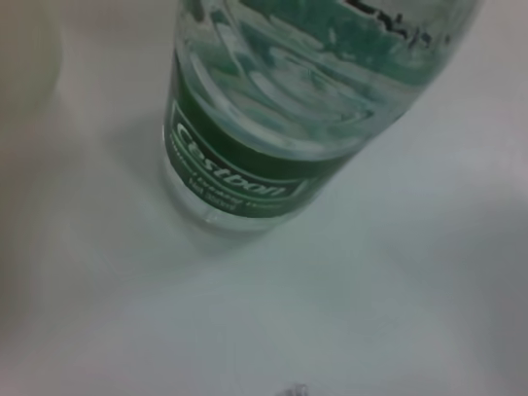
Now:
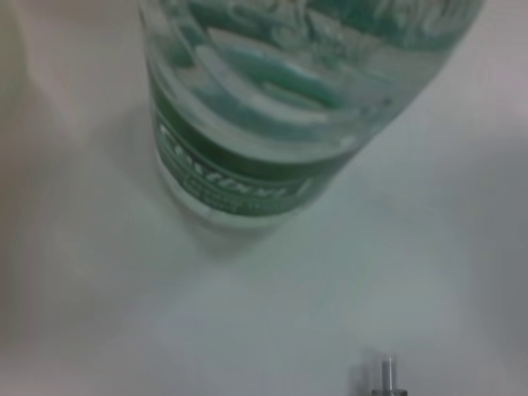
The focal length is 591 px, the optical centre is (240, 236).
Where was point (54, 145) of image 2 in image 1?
[67, 142]
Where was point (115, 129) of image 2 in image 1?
[124, 133]
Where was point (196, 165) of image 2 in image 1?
[207, 161]
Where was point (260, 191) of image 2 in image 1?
[261, 188]
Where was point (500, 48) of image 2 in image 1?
[471, 93]
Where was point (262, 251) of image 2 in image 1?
[250, 254]
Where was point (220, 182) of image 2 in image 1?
[226, 178]
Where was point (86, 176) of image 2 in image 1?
[94, 173]
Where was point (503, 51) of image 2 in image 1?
[473, 96]
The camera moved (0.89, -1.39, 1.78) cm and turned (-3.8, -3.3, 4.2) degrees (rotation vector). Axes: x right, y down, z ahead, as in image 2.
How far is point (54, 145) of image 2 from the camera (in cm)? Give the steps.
Same point in image 1: (67, 142)
Lens distortion: small
With the camera's turn undone = (67, 142) rotated by (3.8, 3.3, -4.2) degrees = (94, 115)
Parallax in x = 94 − 54 = 40 px
Pixels from centre = 94 − 240 = -146 px
Depth = (focal length × move right − pixels from centre × move ahead) / parallax = (591 × 0.89 − (-146) × 1.78) / 40 = (525.99 − (-259.88)) / 40 = 785.87 / 40 = 19.6 cm
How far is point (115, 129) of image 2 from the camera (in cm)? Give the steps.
Same point in image 1: (124, 133)
Lens distortion: small
With the camera's turn undone = (124, 133) rotated by (3.8, 3.3, -4.2) degrees = (149, 101)
Parallax in x = 149 − 115 = 34 px
Pixels from centre = 149 − 240 = -91 px
Depth = (focal length × move right − pixels from centre × move ahead) / parallax = (591 × 0.89 − (-91) × 1.78) / 34 = (525.99 − (-161.98)) / 34 = 687.97 / 34 = 20.2 cm
